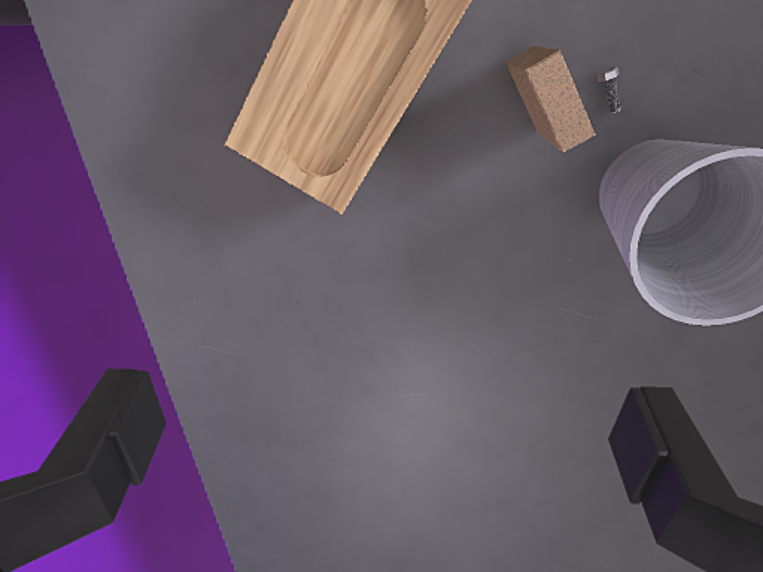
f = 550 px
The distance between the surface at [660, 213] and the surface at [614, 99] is 2.9 inches.
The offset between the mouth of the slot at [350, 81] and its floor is 0.3 inches.
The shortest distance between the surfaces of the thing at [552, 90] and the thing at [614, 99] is 0.8 inches.
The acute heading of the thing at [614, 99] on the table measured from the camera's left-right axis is 68 degrees.
